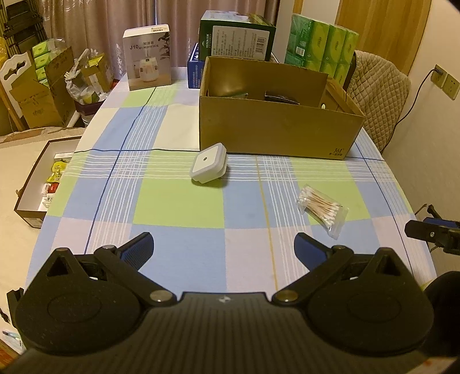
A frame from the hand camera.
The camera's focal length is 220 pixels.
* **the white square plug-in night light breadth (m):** 0.071
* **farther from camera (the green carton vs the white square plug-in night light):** green carton
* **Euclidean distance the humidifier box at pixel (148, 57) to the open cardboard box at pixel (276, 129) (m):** 0.422
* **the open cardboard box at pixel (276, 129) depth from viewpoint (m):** 0.382
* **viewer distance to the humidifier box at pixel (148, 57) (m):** 0.507
